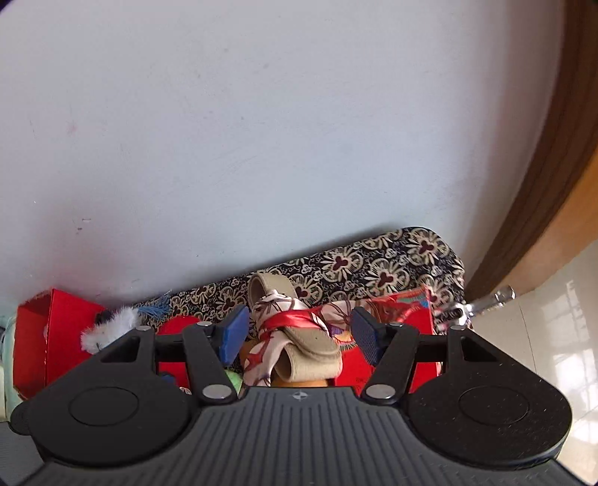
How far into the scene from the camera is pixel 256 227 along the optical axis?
0.274 meters

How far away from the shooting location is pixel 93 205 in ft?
0.652

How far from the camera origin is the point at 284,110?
0.160m

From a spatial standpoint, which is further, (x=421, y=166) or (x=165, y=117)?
(x=421, y=166)

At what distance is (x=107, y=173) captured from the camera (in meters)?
0.173

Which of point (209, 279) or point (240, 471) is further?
point (209, 279)

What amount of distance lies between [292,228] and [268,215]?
1.36 inches

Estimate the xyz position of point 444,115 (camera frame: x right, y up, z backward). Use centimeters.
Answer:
(11.0, 9.8, -17.2)

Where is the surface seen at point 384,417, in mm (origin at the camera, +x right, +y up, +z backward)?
(18, -36, -48)

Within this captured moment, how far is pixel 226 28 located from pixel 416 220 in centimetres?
27.8

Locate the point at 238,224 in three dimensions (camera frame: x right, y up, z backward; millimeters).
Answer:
(-59, 20, -265)

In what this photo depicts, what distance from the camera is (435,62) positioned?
132 mm

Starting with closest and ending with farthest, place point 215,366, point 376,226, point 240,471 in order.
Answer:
point 240,471 < point 215,366 < point 376,226

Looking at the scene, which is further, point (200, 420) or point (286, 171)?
point (286, 171)

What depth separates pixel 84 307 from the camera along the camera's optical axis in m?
0.312

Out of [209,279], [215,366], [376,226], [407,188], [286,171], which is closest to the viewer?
[215,366]

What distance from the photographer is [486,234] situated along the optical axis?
372mm

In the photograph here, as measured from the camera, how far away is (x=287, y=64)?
131 mm

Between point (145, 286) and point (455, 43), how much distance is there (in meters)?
0.451

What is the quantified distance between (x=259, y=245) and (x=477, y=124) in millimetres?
251

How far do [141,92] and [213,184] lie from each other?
0.098 meters

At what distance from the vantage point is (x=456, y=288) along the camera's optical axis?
226 mm

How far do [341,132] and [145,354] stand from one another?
176mm
